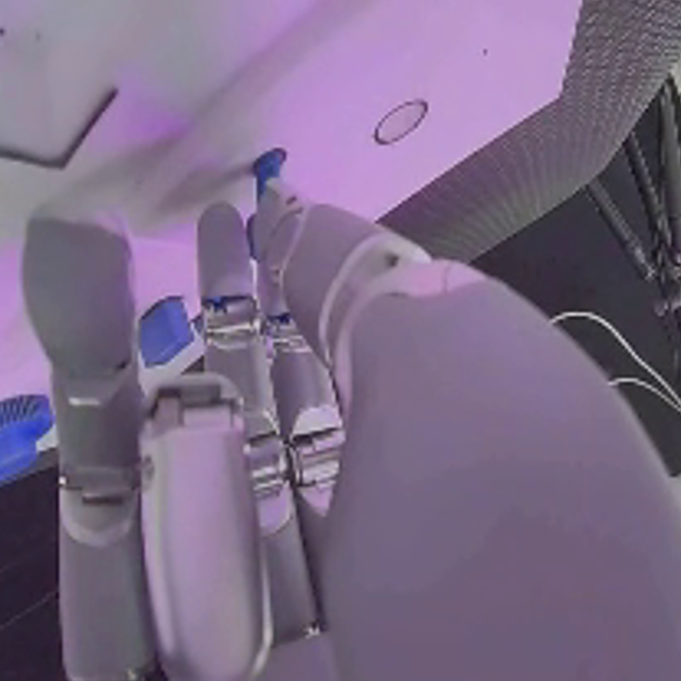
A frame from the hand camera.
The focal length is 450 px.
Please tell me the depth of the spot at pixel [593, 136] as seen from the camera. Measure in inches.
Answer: About 13.1 inches from the camera.
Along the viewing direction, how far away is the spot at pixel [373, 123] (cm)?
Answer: The spot at pixel [373, 123] sits about 14.8 centimetres away.
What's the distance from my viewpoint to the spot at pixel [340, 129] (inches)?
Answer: Looks like 5.6 inches.
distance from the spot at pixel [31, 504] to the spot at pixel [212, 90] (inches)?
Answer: The distance is about 32.6 inches.
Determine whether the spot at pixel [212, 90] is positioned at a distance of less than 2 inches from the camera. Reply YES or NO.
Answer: NO.
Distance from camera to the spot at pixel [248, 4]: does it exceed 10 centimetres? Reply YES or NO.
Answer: NO.
